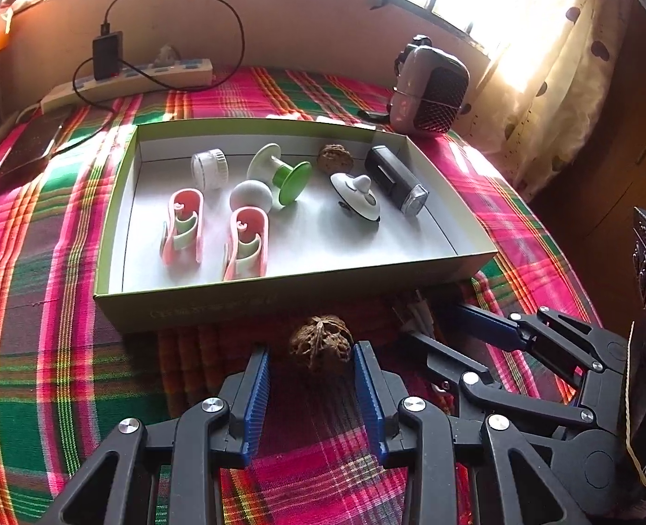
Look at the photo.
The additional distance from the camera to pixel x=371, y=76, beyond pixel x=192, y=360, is 39.0 cm.
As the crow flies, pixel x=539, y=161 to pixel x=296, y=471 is 91.2 cm.
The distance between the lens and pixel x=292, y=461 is 10.2 cm.
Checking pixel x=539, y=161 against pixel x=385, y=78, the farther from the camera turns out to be pixel x=539, y=161.
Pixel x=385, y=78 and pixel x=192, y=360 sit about 63.1 cm from each other.
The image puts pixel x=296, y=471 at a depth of 9.9 cm.
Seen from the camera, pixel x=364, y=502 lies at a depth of 9.5 cm.
